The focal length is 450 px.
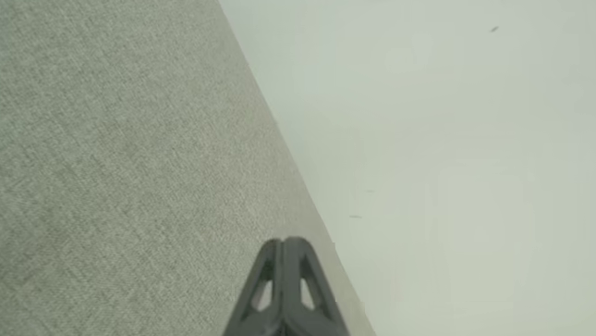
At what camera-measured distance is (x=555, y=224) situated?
67.4 centimetres

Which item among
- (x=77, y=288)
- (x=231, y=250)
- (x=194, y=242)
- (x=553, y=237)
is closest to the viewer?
(x=77, y=288)

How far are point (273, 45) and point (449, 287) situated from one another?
0.47 metres

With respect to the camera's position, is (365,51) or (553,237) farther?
(553,237)

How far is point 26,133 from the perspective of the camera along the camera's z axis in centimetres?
17.6

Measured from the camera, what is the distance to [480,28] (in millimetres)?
592

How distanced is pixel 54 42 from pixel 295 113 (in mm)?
437

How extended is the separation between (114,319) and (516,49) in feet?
1.94

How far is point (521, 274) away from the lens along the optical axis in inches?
27.80

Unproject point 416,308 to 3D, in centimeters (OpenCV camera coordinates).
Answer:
(20.3, 23.9, 74.0)

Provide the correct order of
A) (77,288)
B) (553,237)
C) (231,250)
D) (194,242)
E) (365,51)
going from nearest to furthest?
(77,288) → (194,242) → (231,250) → (365,51) → (553,237)

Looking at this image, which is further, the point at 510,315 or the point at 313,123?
the point at 510,315

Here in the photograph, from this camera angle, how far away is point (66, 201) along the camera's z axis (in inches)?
7.14

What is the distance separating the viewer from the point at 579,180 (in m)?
0.65

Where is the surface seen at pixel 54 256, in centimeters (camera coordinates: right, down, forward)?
(-9.5, 3.4, 16.6)

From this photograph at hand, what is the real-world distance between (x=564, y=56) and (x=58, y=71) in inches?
23.77

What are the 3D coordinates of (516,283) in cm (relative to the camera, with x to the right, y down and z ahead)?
(35.6, 18.7, 71.0)

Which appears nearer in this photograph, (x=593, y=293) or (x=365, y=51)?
(x=365, y=51)

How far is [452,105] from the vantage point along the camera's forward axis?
0.63m

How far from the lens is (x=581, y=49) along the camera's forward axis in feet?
1.95

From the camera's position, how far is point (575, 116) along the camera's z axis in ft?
2.04

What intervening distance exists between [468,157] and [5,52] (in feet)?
1.93

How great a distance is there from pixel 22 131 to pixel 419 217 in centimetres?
59.5
